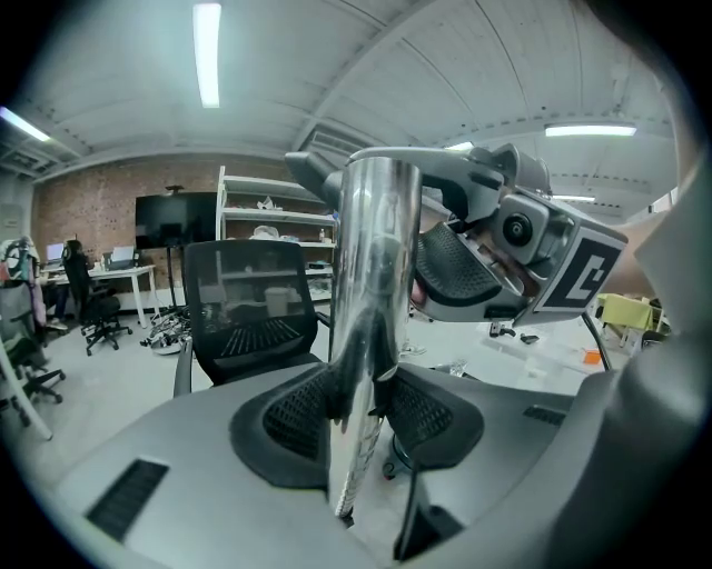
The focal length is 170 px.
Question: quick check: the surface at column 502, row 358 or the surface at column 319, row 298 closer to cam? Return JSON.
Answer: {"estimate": "surface at column 502, row 358"}

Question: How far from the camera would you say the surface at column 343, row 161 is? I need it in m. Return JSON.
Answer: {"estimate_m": 2.82}

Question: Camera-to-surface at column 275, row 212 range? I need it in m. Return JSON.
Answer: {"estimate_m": 2.20}

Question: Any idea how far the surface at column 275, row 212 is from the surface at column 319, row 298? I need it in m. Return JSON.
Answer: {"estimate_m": 1.55}

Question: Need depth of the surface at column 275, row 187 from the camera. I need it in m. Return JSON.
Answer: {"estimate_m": 2.23}

